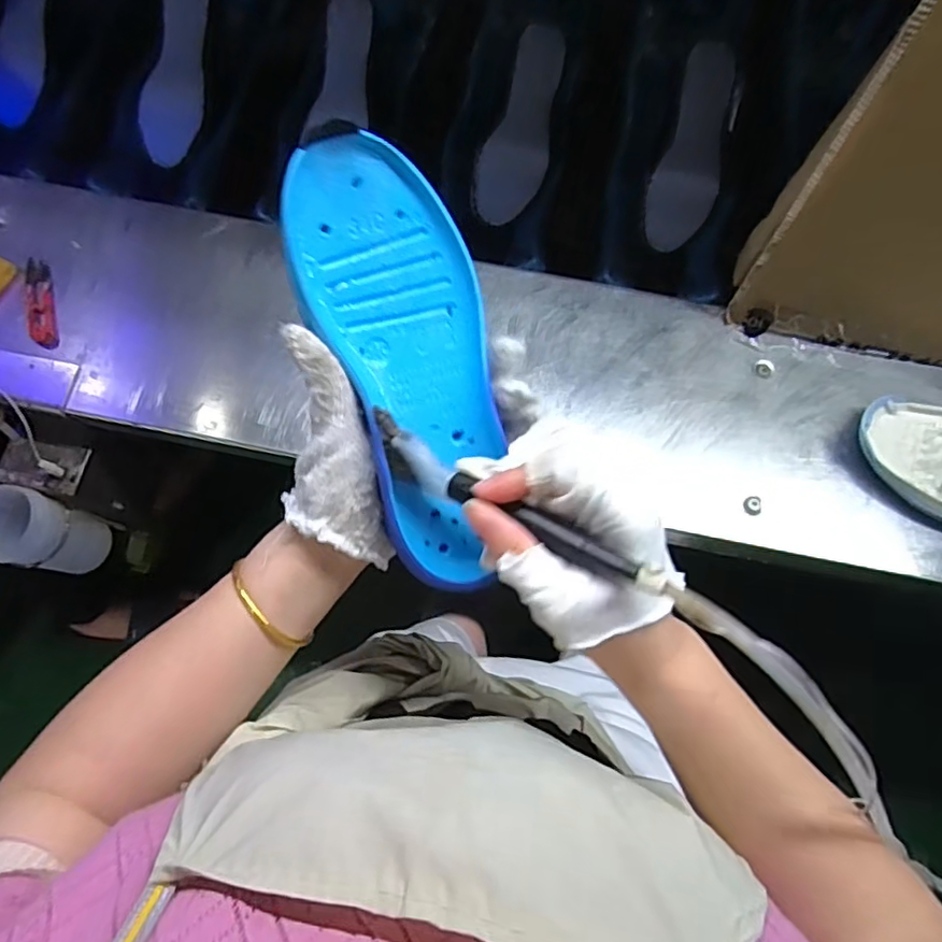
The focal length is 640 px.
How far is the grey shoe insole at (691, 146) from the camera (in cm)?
69.5
